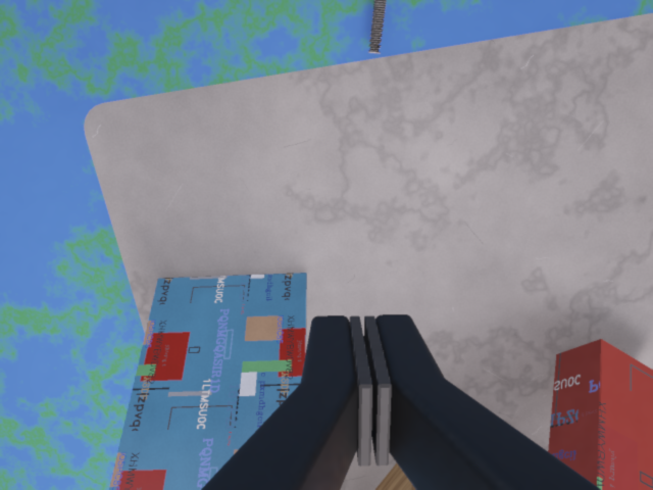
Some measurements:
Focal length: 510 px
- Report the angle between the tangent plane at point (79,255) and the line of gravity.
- Approx. 90°
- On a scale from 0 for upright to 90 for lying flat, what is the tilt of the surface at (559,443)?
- Approx. 0°
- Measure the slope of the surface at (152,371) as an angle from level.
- Approx. 57°
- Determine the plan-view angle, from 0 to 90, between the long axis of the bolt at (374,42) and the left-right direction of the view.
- Approx. 84°
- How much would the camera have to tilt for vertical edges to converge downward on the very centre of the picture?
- Approx. 19°
